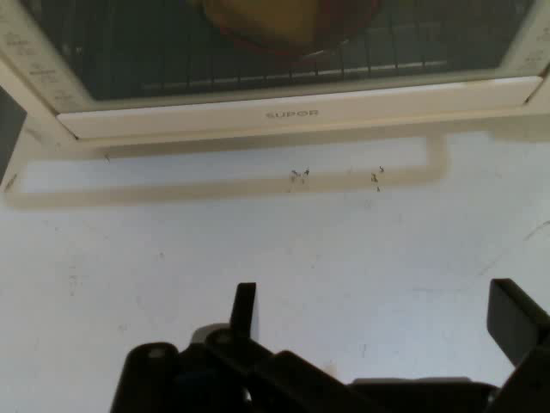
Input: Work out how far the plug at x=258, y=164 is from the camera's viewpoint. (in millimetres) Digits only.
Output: no plug in this image
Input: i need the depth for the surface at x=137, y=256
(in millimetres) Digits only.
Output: 469
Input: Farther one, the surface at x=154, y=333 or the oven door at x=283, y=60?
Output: surface at x=154, y=333
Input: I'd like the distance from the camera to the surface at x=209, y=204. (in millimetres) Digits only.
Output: 481
